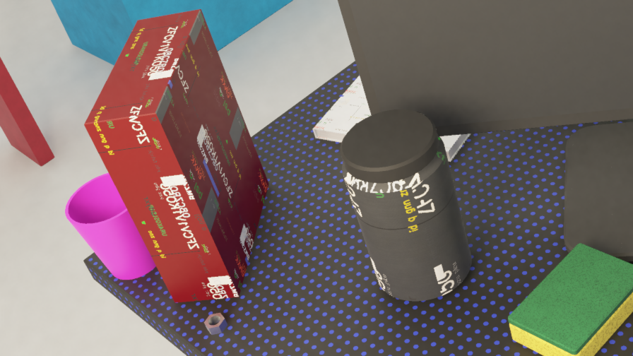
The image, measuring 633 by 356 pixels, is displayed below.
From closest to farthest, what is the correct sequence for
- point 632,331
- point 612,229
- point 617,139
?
point 632,331
point 612,229
point 617,139

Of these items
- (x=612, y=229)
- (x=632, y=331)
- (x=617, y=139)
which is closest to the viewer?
(x=632, y=331)

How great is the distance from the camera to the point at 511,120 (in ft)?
2.697

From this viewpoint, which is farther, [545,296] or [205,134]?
[205,134]

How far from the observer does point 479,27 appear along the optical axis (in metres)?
0.770

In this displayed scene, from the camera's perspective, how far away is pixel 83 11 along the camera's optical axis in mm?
2692

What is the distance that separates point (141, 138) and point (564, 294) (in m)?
0.341

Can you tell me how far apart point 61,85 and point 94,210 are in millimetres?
1908

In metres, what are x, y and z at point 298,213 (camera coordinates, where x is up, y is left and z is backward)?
(-0.034, 0.017, -0.947)

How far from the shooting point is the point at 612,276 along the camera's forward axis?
74.9 centimetres

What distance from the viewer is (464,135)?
3.160 feet

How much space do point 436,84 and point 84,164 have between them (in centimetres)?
174.0

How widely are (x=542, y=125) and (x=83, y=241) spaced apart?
1.539 metres

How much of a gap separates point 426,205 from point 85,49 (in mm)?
2277

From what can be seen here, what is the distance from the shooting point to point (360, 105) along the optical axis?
1035 mm

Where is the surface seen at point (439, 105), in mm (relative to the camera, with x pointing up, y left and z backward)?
(59, -101, -826)

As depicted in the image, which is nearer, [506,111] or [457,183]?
[506,111]

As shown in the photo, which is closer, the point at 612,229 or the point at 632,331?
the point at 632,331

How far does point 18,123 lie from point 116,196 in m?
1.532

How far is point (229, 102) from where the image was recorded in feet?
2.997

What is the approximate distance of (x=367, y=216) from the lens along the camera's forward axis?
769 mm

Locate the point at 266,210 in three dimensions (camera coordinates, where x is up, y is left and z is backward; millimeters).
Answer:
(-31, 48, -964)

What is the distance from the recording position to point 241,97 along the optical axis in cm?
246.7
